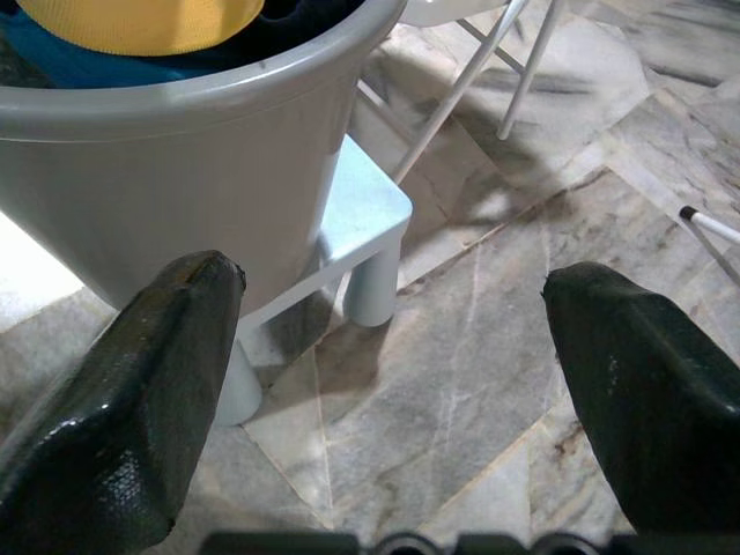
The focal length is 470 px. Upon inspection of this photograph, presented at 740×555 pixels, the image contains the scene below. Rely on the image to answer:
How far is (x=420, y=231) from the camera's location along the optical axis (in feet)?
3.004

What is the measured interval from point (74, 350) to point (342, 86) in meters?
0.678

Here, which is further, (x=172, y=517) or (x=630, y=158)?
(x=630, y=158)

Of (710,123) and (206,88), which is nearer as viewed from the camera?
(206,88)

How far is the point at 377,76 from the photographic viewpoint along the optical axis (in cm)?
110.3

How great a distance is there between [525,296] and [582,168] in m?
0.392

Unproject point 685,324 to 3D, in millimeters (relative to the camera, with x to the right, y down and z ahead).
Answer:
(47, 8, 70)

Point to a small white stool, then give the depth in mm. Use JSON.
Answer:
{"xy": [364, 221], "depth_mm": 544}

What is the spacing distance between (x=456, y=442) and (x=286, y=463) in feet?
0.863

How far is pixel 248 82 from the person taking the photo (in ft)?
0.609

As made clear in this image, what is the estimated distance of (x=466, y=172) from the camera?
3.294 ft

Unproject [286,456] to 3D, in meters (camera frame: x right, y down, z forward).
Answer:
(-0.123, 0.269, 0.692)

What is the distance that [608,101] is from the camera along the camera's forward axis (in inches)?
47.54

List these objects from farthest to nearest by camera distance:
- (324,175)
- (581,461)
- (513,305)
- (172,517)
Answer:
(513,305) → (581,461) → (324,175) → (172,517)

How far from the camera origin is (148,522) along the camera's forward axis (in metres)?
0.065

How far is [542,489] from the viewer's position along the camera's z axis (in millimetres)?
725

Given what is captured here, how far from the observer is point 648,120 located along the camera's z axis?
3.926 feet

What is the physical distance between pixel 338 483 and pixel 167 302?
68.3cm
